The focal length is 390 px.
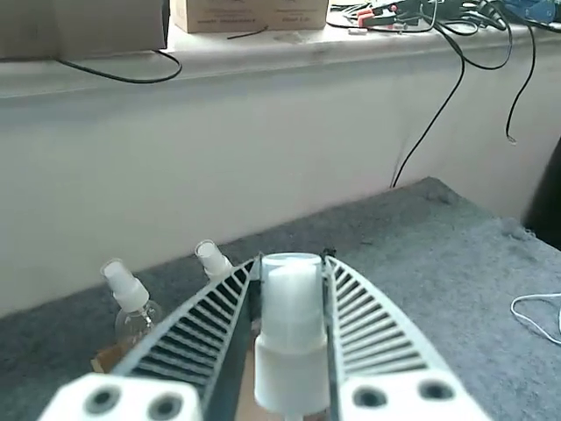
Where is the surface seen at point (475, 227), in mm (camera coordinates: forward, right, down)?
(659, 324, 30)

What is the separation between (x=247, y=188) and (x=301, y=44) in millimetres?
194

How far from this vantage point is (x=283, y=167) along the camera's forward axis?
1.841ft

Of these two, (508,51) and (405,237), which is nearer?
(405,237)

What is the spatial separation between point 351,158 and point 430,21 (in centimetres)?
22.7

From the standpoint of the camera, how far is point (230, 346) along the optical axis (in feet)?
0.324

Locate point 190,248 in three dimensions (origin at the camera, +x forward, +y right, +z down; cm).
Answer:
(53.5, -12.1, 5.3)

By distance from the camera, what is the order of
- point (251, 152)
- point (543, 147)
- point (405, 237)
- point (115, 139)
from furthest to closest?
point (543, 147) → point (405, 237) → point (251, 152) → point (115, 139)

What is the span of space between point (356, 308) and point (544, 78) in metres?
0.983

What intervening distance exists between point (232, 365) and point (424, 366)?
0.045 m

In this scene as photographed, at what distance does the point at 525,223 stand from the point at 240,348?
1.362 m

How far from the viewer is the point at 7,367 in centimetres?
38.1

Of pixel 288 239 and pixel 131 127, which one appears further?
pixel 288 239

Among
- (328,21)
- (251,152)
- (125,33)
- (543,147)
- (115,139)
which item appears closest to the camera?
(125,33)

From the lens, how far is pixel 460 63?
2.192 ft

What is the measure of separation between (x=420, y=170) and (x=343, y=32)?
0.338m

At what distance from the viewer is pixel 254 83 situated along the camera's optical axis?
469 mm

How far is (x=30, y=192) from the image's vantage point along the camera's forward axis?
0.390 meters

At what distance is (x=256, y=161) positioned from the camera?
52.8 centimetres

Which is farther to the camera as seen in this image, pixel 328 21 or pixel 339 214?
pixel 339 214

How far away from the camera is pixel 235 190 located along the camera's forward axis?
0.531 meters

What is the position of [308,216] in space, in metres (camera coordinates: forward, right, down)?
(0.635, 0.045, 0.010)

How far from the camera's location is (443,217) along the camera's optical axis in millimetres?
678
